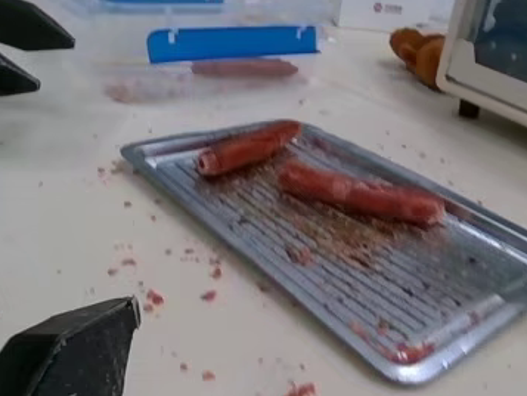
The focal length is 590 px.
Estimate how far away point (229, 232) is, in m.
0.29
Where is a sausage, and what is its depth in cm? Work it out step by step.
Position in the image: (415, 206)
Edges: (279, 175), (443, 214)
Span in pixels = √((443 - 279)² + (214 - 175)²) = 169 px
Physical span ≈ 9.5 cm
Depth = focal length · physical span / span in pixels = 590 · 9.5 / 169 = 33.2 cm
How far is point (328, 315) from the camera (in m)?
0.25
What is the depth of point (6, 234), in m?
0.28
